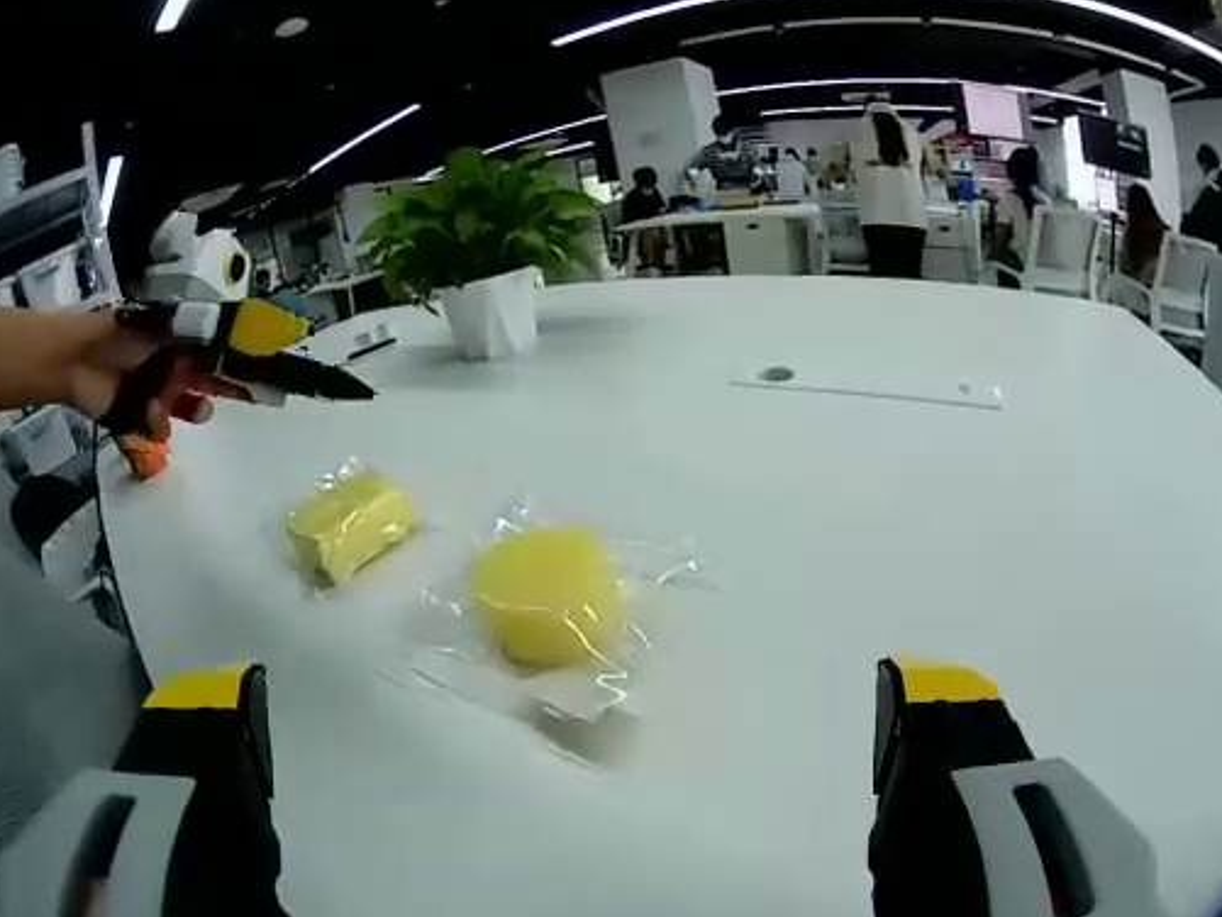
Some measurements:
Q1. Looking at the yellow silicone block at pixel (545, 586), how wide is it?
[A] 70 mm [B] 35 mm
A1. A

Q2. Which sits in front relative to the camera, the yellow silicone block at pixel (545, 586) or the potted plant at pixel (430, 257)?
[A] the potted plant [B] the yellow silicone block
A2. B

